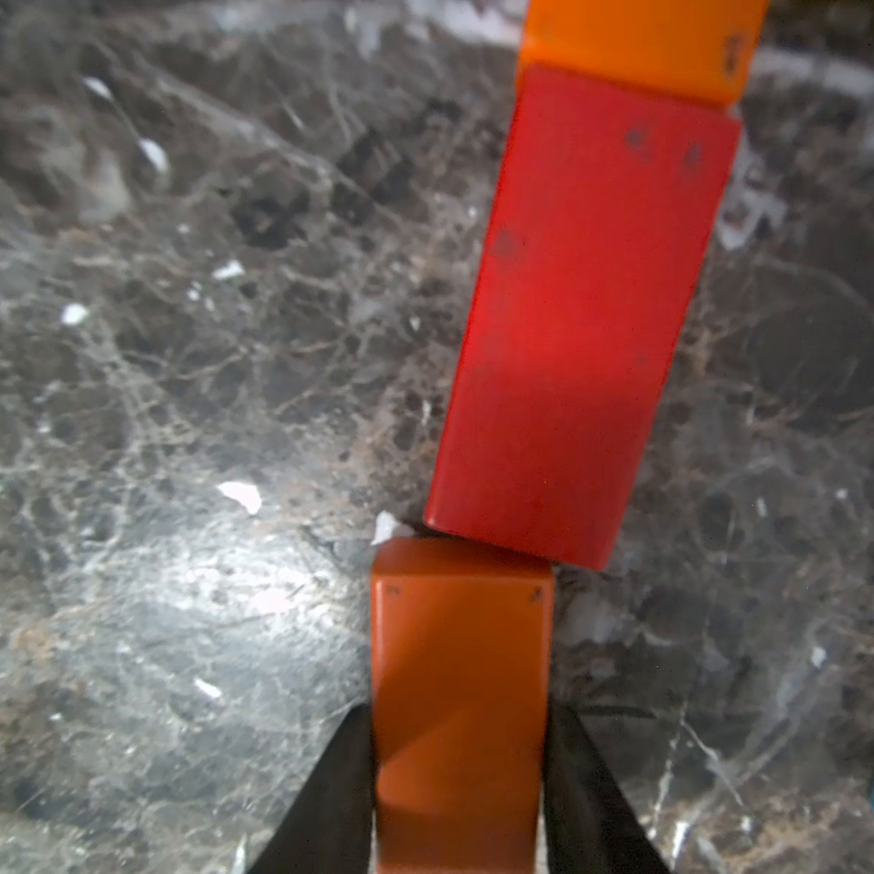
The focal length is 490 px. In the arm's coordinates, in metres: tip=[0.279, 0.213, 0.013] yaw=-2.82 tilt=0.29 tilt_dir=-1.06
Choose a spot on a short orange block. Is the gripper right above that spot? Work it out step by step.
Short orange block: pixel (459, 666)
Where the gripper would land: (457, 728)
Gap right in the image ≈ 0.001 m
Gap up in the image ≈ 0.020 m
Image right, in the arm's axes = (cos(yaw), sin(yaw)) = (cos(-2.82), sin(-2.82)) = (-0.949, -0.316)
Image up, in the arm's axes = (-sin(yaw), cos(yaw)) = (0.316, -0.949)
Move = gap right × image right + gap up × image up = 0.001 × (-0.949, -0.316) + 0.020 × (0.316, -0.949) = (0.005, -0.019) m
New position = tip + move = (0.279, 0.213) + (0.005, -0.019) = (0.284, 0.194) m
Distance to move = √(0.005² + (-0.019)²) = 0.01965 m
Lined up (within 0.02 m)? 0.01965 < 0.02, so yes
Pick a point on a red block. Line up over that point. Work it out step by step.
Red block: pixel (580, 318)
Where the gripper would land: (457, 728)
Gap right in the image ≈ 0.017 m
Gap up in the image ≈ 0.071 m
Image right, in the arm's axes = (cos(yaw), sin(yaw)) = (cos(-2.82), sin(-2.82)) = (-0.949, -0.316)
Image up, in the arm's axes = (-sin(yaw), cos(yaw)) = (0.316, -0.949)
Move = gap right × image right + gap up × image up = 0.017 × (-0.949, -0.316) + 0.071 × (0.316, -0.949) = (0.006, -0.073) m
New position = tip + move = (0.279, 0.213) + (0.006, -0.073) = (0.285, 0.140) m
Distance to move = √(0.006² + (-0.073)²) = 0.073 m
Lined up already (within 0.02 m)? 0.073 ≥ 0.02, so no
